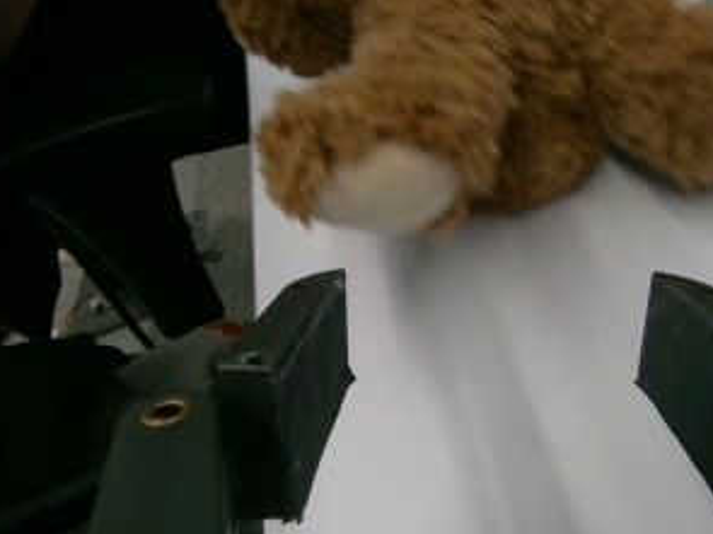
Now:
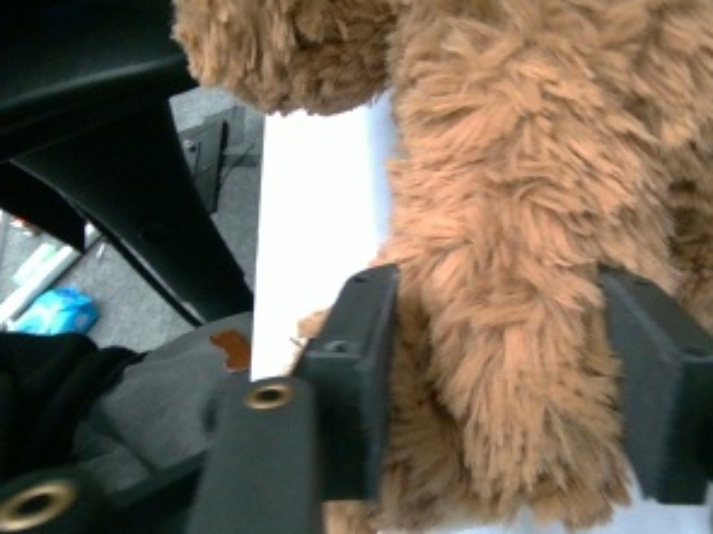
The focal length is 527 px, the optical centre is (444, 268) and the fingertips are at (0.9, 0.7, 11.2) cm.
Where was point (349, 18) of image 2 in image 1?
[329, 3]
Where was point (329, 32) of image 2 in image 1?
[318, 7]
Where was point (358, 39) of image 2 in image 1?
[333, 20]
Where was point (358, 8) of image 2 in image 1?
out of view
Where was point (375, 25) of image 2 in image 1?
[343, 14]
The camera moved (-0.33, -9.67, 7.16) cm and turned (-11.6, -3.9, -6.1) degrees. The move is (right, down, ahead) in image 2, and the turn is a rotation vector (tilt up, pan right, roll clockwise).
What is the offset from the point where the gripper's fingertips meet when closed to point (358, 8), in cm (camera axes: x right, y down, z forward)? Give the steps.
Match in image 1: out of view, so can't triangulate
Estimated depth: about 14.6 cm
Right of the camera = (x - centre x) * depth / focal length = (358 - 444) * 14.6 / 527 = -2.4 cm
Down from the camera = (y - centre y) * depth / focal length = (8 - 268) * 14.6 / 527 = -7.2 cm
Offset = (right, down, depth) - fingertips = (-2.4, -7.2, 14.6) - (0.9, 0.7, 11.2) = (-3.3, -7.9, 3.4) cm
Between the fingers? no
